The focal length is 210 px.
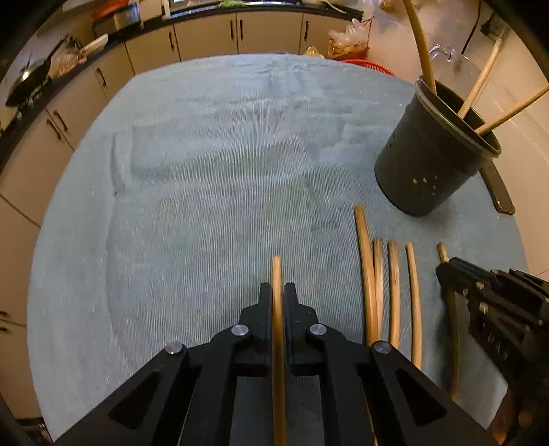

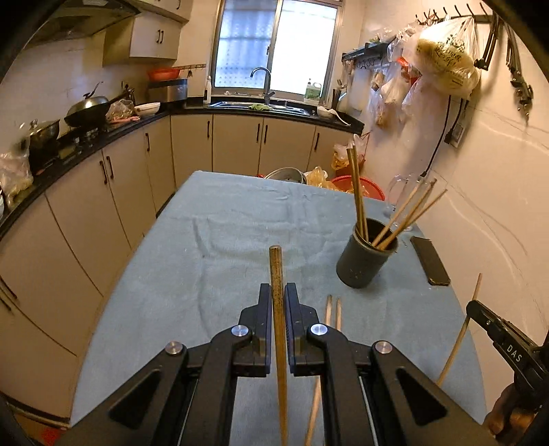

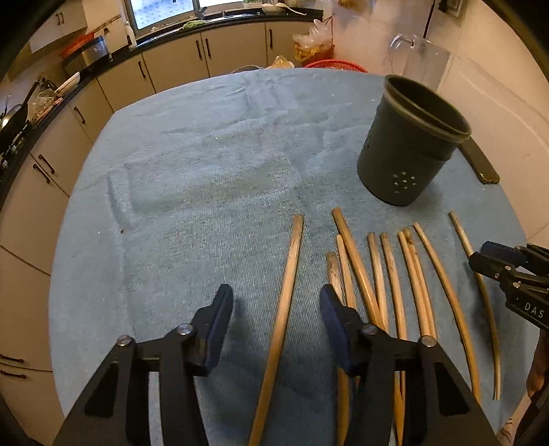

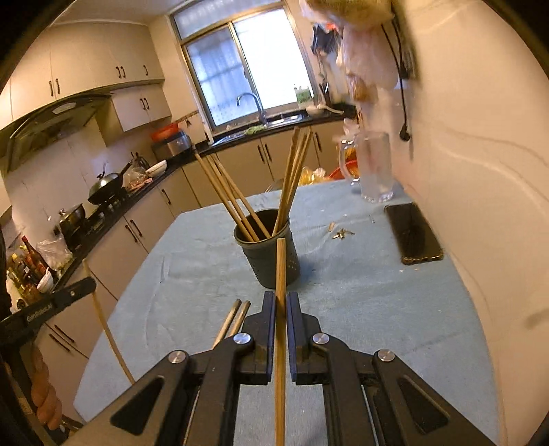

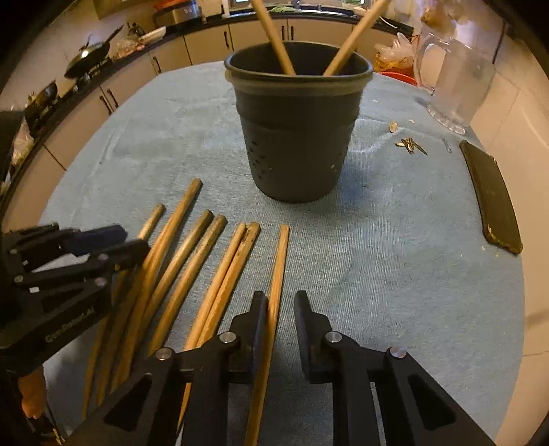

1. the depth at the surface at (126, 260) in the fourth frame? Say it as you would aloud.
nine hundred ninety-two millimetres
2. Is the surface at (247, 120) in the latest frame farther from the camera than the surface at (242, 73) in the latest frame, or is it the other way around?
the surface at (247, 120) in the latest frame
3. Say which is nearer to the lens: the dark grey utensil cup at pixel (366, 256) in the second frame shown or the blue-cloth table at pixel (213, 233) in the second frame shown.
the dark grey utensil cup
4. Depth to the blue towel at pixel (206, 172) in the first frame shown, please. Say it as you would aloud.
one hundred sixty-two millimetres
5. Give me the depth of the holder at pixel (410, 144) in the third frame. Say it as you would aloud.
one hundred eighteen millimetres
